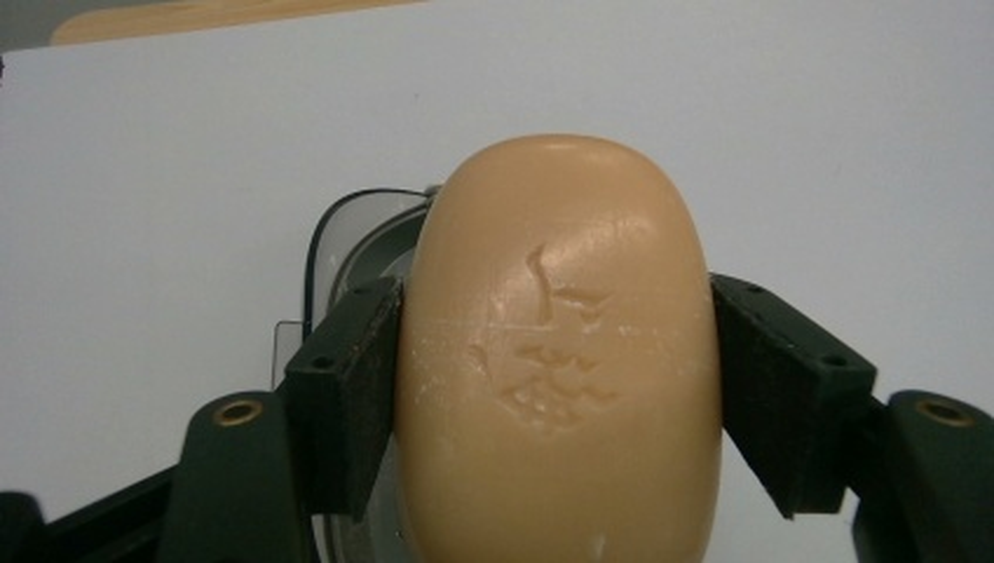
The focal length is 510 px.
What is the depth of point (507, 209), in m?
0.09
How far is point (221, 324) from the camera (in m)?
0.19
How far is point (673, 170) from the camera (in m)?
0.24
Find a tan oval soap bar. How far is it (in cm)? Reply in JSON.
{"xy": [556, 425], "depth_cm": 7.5}
